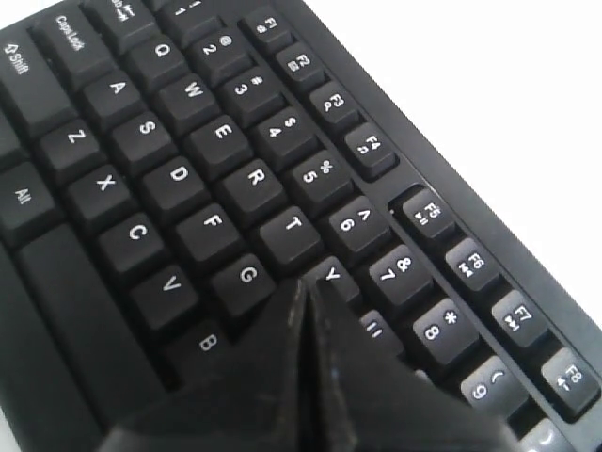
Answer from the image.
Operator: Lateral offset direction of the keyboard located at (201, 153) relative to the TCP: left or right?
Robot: Left
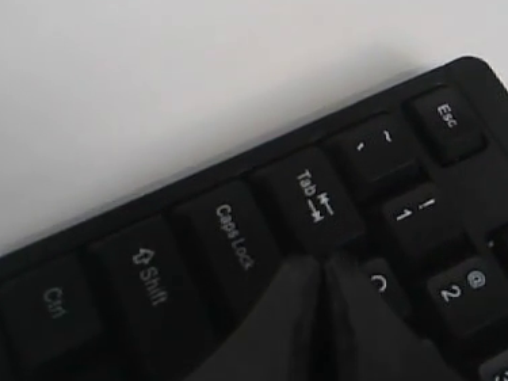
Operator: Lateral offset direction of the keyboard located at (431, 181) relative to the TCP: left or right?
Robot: Right
